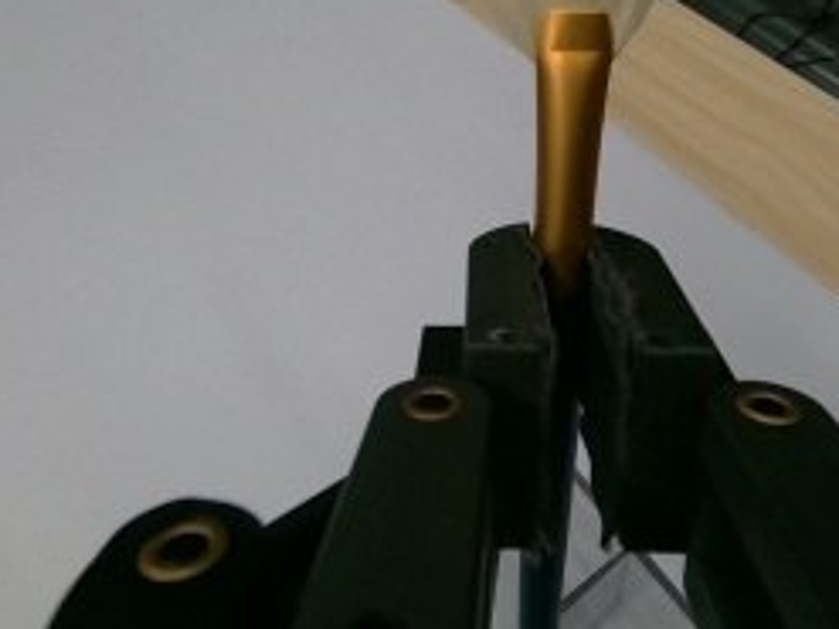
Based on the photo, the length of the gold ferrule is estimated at 3.5 centimetres.
